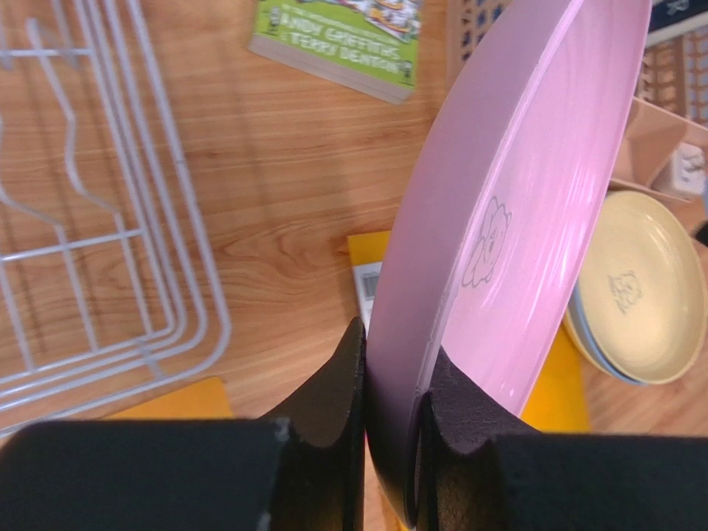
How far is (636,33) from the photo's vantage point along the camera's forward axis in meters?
0.17

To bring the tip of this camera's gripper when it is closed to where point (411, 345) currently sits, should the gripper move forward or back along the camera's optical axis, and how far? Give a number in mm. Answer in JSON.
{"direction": "back", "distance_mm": 53}

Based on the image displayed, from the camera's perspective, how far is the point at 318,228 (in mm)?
372

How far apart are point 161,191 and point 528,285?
0.787ft

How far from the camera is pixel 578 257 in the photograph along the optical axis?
237 millimetres

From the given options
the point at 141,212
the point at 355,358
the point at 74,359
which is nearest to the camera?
the point at 355,358

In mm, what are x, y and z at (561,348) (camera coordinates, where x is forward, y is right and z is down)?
(462, 209, 83)

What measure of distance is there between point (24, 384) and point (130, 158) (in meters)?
0.15

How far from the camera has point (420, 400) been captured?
0.09 m

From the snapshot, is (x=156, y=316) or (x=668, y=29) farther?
(x=668, y=29)

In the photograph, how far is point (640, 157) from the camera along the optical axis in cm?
48.0

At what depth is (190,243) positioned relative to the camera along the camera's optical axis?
0.33m

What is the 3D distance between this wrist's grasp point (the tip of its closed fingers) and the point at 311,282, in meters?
0.22

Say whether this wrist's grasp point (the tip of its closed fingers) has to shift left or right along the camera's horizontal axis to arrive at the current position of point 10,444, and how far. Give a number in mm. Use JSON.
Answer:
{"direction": "left", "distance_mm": 37}

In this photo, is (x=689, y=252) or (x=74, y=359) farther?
(x=689, y=252)

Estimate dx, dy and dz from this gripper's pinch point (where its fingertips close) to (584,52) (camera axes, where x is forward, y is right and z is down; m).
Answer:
(0.013, 0.069, -0.096)

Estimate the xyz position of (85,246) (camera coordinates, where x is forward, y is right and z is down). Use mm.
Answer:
(307, -163, -11)

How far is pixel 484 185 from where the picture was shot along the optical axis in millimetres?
85

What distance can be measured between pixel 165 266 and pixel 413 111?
243mm

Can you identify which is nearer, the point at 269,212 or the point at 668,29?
the point at 269,212

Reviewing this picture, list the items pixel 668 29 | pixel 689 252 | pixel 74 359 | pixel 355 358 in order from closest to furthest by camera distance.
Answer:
1. pixel 355 358
2. pixel 74 359
3. pixel 668 29
4. pixel 689 252

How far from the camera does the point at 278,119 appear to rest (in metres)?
0.37

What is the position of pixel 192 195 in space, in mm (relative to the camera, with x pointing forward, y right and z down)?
(329, -107, -46)

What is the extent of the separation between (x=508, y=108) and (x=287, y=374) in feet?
0.97

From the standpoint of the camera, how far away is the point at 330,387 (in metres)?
0.09

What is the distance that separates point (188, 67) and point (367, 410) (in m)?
0.32

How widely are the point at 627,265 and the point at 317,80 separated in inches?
14.62
